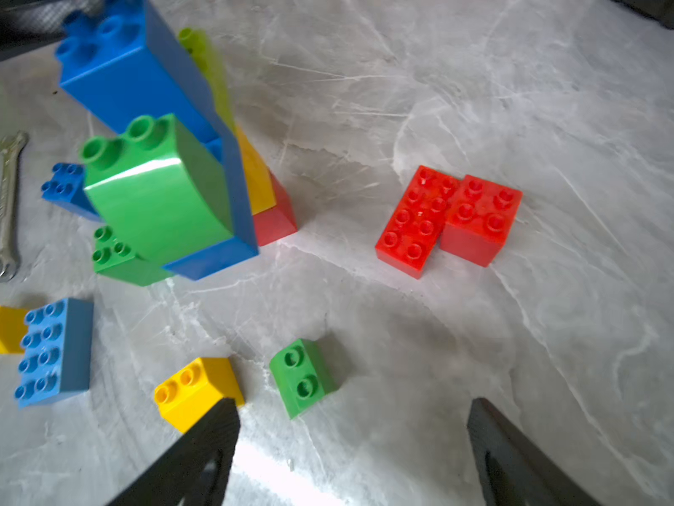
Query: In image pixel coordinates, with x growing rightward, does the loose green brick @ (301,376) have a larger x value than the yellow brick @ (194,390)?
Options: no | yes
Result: yes
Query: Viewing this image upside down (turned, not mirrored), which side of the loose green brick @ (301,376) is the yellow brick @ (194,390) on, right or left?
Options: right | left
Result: right
